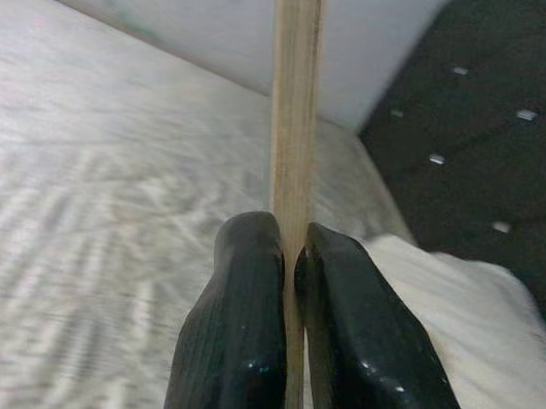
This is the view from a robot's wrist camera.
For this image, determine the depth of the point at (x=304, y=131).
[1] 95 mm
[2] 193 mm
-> [1] 95 mm
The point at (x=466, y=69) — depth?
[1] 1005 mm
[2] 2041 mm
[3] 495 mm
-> [1] 1005 mm
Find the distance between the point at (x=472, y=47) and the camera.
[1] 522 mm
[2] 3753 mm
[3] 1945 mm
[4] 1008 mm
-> [4] 1008 mm
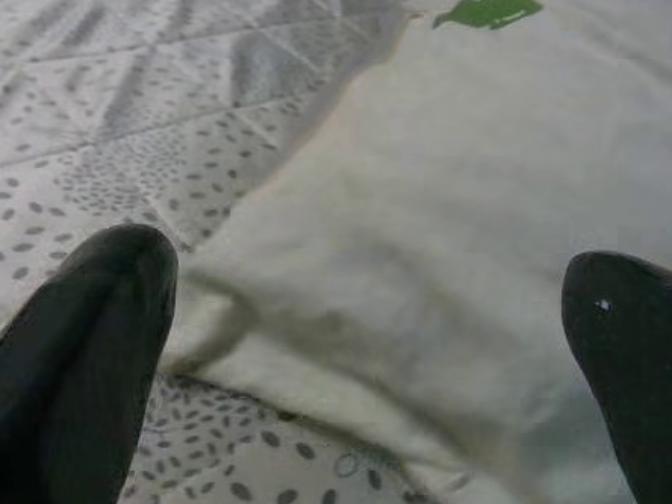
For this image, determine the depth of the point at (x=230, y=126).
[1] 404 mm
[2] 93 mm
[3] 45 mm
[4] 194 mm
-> [1] 404 mm
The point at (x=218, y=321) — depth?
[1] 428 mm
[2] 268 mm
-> [2] 268 mm
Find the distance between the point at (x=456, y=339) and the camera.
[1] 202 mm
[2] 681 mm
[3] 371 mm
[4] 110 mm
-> [1] 202 mm
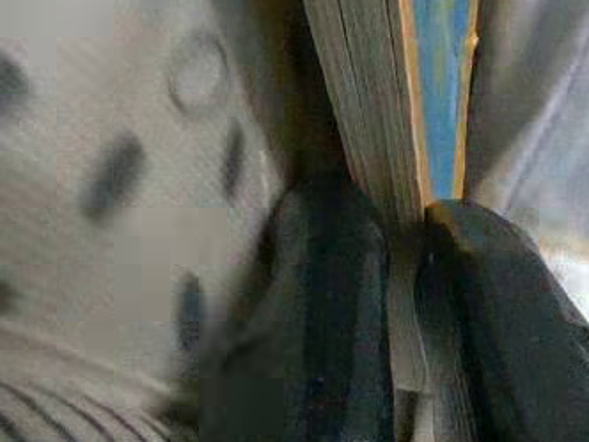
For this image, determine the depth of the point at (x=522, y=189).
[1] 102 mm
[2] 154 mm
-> [2] 154 mm
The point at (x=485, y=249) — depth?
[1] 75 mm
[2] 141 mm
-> [1] 75 mm
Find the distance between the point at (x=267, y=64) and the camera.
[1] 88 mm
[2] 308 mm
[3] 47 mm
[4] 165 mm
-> [1] 88 mm
